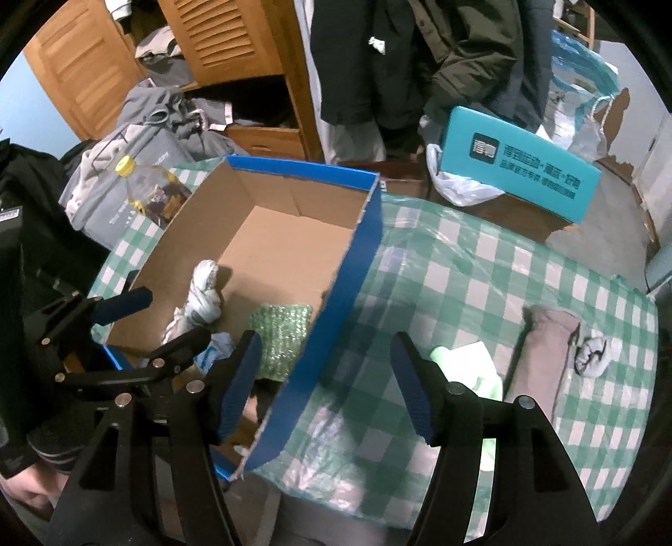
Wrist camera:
The estimated depth of the light green cloth at (x=471, y=370) from the camera is 250 mm.
Weighing point (x=250, y=323) against point (x=257, y=244) for camera distance, the nearer is point (x=250, y=323).
Ranking point (x=342, y=271) and point (x=477, y=344) by depth, the farther comes out as point (x=477, y=344).
Measured from the camera, point (x=426, y=341) is 272 mm away.
